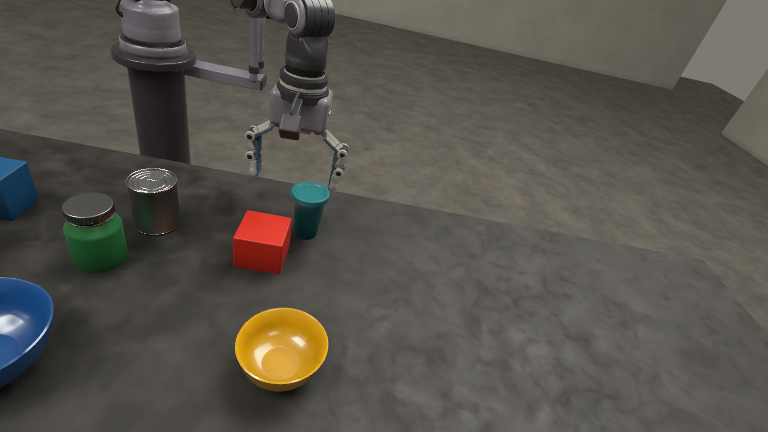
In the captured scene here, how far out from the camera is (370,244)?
63.5 centimetres

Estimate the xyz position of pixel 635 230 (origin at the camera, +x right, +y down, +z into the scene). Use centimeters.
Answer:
(153.1, 8.8, 259.1)

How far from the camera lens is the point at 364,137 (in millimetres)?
2863

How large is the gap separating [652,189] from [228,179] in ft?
10.872

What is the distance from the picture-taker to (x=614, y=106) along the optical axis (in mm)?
4776

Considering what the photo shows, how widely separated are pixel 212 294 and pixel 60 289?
15.7 centimetres

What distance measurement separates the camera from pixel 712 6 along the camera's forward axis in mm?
5501

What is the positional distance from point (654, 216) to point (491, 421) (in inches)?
113.62

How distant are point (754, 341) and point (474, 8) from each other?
18.987ft

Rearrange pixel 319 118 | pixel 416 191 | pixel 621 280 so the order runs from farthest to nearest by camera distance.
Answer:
pixel 416 191 → pixel 621 280 → pixel 319 118

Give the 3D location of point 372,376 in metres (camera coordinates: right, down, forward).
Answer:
(-0.012, 0.173, 0.458)

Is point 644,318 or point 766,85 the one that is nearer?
point 644,318

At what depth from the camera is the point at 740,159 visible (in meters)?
4.150

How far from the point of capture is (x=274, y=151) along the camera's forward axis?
2.476m

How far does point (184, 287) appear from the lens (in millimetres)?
502

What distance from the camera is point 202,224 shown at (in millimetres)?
596

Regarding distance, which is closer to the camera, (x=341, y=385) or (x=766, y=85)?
(x=341, y=385)

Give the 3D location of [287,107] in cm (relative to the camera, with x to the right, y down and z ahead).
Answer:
(-12.7, -14.3, 56.0)

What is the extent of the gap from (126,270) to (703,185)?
4.088 metres

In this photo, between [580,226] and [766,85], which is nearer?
[580,226]

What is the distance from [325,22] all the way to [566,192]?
2.636m

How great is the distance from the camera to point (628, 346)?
0.573 m

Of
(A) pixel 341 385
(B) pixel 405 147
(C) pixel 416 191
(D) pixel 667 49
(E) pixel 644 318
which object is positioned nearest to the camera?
(A) pixel 341 385
